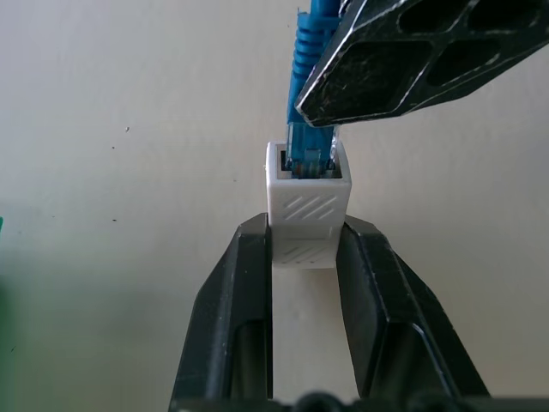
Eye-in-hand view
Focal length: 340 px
**Quick sanity check: the spot at <296, 309> more than 7.1cm out from the camera?**
yes

**From this vantage point, how far off is the spot at <155, 113>?**
14.3cm

**Work out which of the spot at <243, 150> and the white coupler at <307, 202> is closer to the camera.**
the white coupler at <307, 202>

**Which of the two, the spot at <105, 127> or the spot at <313, 289>, is further from the camera?**
the spot at <105, 127>

**I'd like to know which is nearer the camera: the spot at <303, 88> or the spot at <43, 196>.**
the spot at <303, 88>

